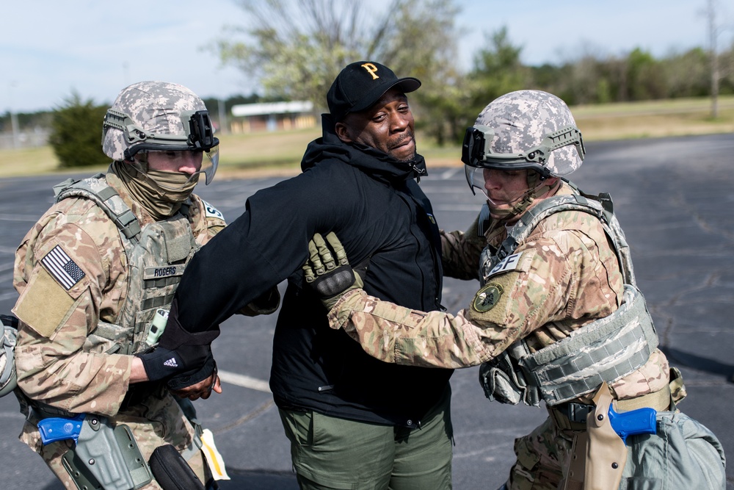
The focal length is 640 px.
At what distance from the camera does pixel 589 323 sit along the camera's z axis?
7.29 ft

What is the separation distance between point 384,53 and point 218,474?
21.8 metres

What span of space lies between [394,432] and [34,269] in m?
1.43

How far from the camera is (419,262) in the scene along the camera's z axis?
2.47 meters

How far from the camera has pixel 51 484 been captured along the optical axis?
11.8 feet

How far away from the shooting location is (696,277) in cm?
704

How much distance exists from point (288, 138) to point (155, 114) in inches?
1814

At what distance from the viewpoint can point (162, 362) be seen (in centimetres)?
233

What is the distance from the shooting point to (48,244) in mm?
2189

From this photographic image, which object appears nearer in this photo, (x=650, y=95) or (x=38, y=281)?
(x=38, y=281)

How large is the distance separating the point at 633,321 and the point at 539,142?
71 cm

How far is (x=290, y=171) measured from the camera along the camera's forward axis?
20.8 m

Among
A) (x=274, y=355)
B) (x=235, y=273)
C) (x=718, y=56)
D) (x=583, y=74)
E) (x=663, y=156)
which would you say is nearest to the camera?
(x=235, y=273)

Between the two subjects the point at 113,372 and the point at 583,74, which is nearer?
the point at 113,372

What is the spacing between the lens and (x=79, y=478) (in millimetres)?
2371

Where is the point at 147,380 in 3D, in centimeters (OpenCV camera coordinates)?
(-80, 49, 234)

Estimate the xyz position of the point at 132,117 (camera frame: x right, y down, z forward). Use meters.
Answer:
(-0.90, -0.49, 2.46)

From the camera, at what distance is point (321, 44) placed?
74.4 feet

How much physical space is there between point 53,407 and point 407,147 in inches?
63.8

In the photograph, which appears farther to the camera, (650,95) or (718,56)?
(650,95)

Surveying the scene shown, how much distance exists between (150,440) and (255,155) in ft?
104

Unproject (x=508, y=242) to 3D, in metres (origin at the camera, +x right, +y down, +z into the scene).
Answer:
(0.51, -0.01, 2.30)

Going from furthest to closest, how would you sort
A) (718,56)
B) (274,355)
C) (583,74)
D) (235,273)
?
(583,74)
(718,56)
(274,355)
(235,273)
